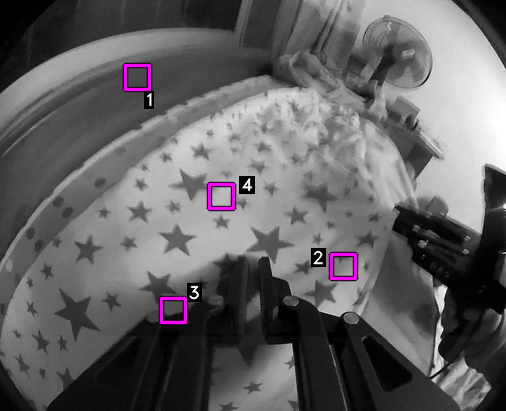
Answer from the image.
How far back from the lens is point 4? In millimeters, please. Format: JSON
{"answer_mm": 149}

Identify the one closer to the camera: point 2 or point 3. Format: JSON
{"answer": "point 3"}

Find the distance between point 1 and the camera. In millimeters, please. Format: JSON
{"answer_mm": 162}

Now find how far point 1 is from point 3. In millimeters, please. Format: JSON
{"answer_mm": 252}

